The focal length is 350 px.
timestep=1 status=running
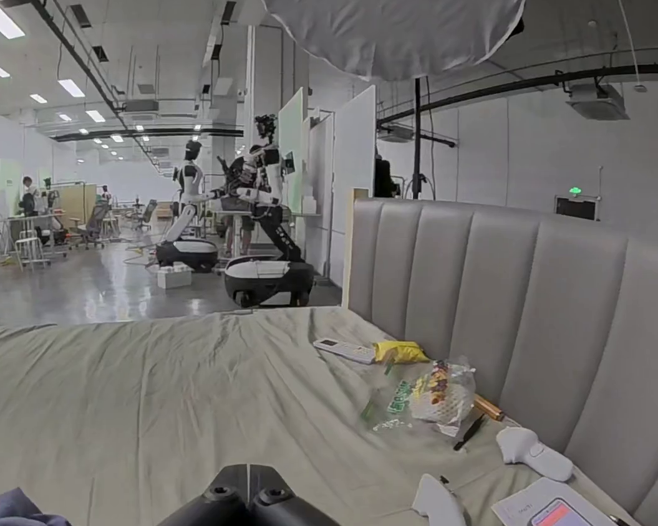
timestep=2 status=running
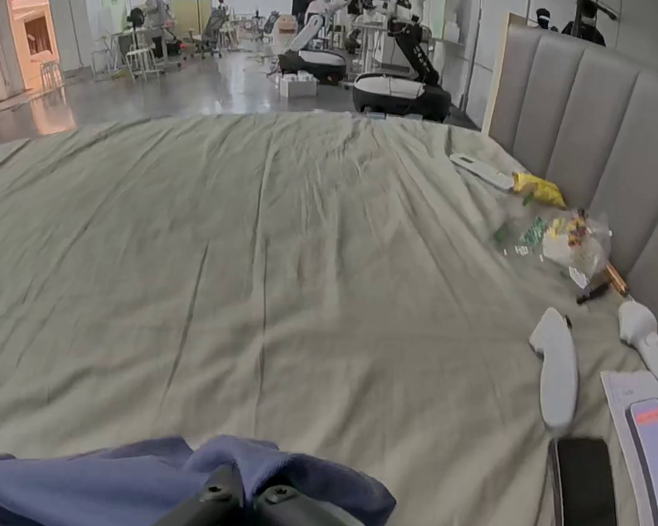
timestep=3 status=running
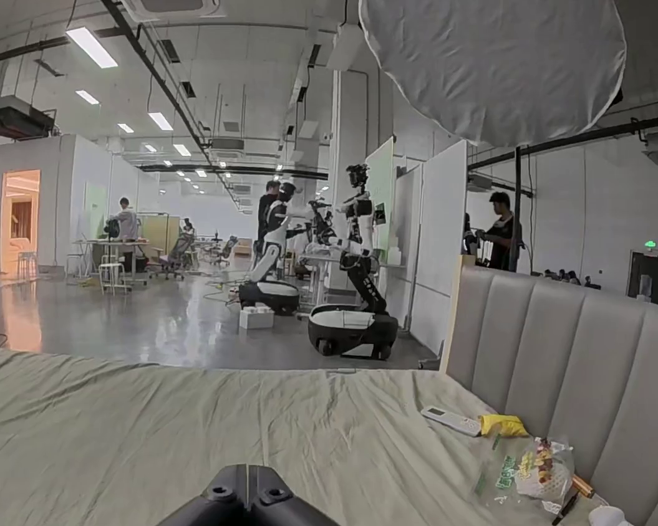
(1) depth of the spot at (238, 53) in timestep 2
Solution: 5.411 metres
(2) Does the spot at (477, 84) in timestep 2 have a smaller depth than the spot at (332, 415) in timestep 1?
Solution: no
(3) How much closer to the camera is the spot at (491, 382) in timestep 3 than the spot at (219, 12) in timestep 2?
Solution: 4.282 metres
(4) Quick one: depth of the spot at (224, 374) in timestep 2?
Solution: 0.285 metres
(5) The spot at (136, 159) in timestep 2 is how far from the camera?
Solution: 0.631 metres
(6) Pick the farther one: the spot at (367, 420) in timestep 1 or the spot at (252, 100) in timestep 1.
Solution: the spot at (252, 100) in timestep 1
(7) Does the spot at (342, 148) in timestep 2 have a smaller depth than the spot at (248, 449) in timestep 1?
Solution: no
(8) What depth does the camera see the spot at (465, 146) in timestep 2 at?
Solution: 0.839 metres
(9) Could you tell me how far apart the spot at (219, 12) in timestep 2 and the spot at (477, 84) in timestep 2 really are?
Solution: 4.787 metres
